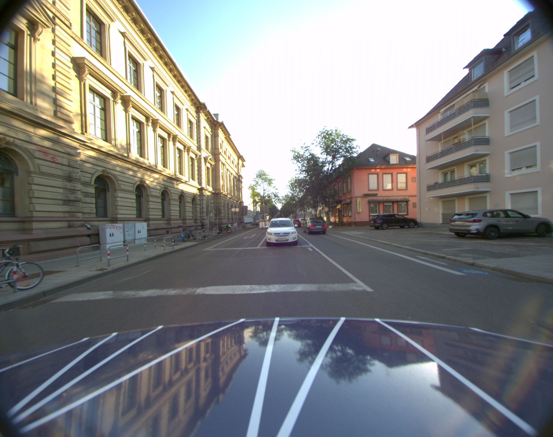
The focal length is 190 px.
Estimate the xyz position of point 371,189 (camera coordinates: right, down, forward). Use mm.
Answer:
(13245, -4420, 27266)

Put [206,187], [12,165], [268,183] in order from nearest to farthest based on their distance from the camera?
[12,165], [206,187], [268,183]

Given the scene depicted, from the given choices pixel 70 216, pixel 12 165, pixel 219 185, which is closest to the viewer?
pixel 12 165

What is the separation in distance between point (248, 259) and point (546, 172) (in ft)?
56.5

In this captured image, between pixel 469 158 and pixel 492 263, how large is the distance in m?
12.4

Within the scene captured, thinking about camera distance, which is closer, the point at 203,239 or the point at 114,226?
the point at 114,226

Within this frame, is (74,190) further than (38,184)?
Yes

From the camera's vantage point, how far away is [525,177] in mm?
11872

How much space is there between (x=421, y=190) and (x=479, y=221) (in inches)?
461

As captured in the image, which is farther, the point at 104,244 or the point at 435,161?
the point at 435,161

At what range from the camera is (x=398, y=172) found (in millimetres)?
27048

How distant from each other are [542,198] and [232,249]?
1819cm

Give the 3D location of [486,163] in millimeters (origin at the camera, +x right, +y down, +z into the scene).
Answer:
(15132, -4122, 14036)

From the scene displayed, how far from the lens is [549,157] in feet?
35.4

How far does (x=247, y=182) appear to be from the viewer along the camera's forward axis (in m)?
61.1

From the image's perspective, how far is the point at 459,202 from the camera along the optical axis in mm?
16254

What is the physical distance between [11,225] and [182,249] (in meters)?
6.32

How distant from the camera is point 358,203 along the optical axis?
26978mm

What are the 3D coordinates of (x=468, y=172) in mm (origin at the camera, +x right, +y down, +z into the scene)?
(15240, -3863, 15496)

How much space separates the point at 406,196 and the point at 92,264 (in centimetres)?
3236

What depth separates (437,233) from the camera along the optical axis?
48.7 feet

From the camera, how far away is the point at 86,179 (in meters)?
10.3

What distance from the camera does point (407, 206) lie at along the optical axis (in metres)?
27.3
